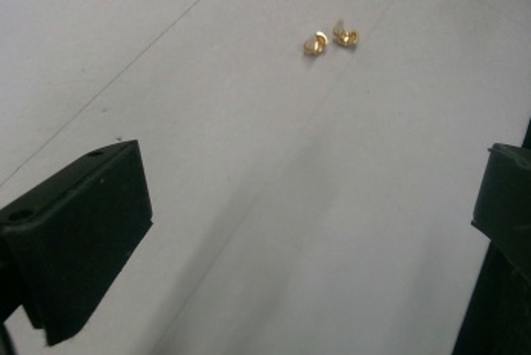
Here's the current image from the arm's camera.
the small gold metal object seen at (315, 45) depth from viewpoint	18.4 centimetres
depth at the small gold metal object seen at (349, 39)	18.8 centimetres
